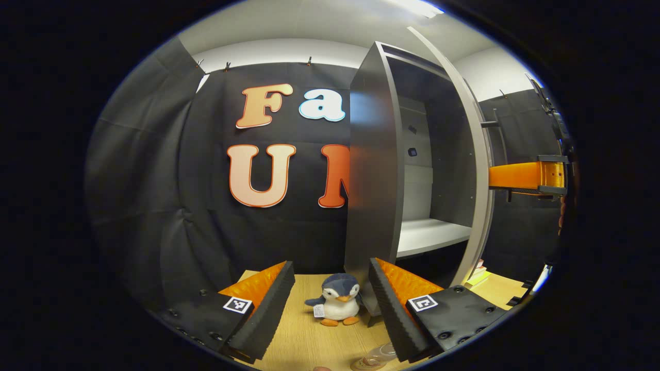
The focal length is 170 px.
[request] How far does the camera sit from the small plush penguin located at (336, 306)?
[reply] 12.6 in from the camera.
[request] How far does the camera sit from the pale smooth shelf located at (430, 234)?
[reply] 14.0 in from the camera.
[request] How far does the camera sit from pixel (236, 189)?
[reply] 24.4 in from the camera.
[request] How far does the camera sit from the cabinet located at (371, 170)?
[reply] 14.4 in from the camera.
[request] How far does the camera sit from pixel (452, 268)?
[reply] 15.2 in from the camera.
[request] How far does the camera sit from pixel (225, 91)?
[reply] 24.0 in from the camera.
